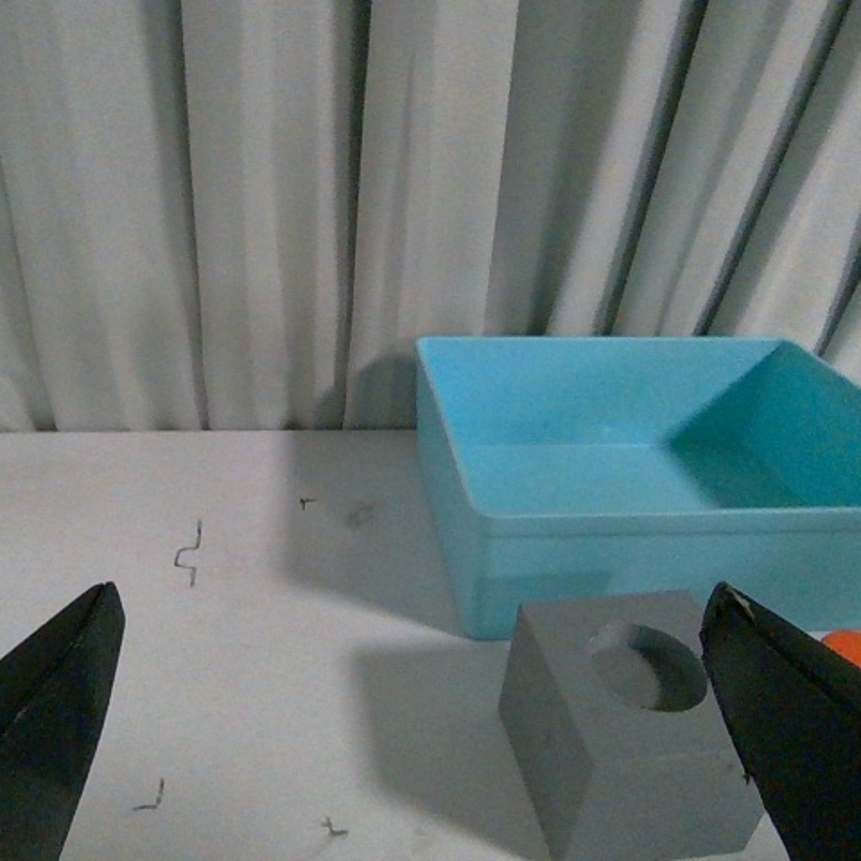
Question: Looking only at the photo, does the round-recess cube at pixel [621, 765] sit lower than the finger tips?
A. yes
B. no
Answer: A

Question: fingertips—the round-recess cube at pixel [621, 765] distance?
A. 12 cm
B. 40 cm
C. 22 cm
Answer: C

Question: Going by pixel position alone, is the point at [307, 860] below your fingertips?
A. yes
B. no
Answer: A

